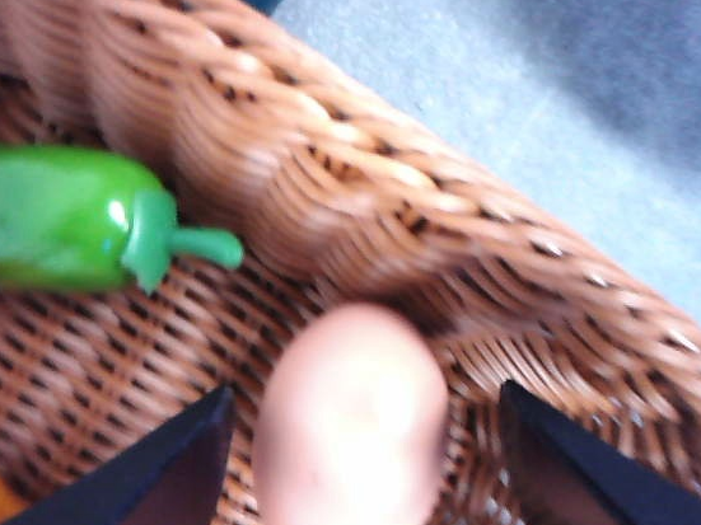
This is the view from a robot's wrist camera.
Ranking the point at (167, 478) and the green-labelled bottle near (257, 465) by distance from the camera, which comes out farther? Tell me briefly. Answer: There isn't a green-labelled bottle in this view.
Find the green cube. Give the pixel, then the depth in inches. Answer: I can't find the green cube in this picture.
what is distance of the point at (533, 435) to the camera
Answer in a sentence. Answer: In camera coordinates, the point at (533, 435) has a depth of 4.0 inches.
what depth is the green pepper toy near (59, 216) at
Answer in a sentence. Answer: In camera coordinates, the green pepper toy near (59, 216) has a depth of 4.5 inches.
Find the basket. Give the pixel, then the depth in inches. Answer: (335, 184), 4.4 inches
is the point at (82, 272) closer than 3 inches to the camera
Reply YES or NO. Answer: NO.
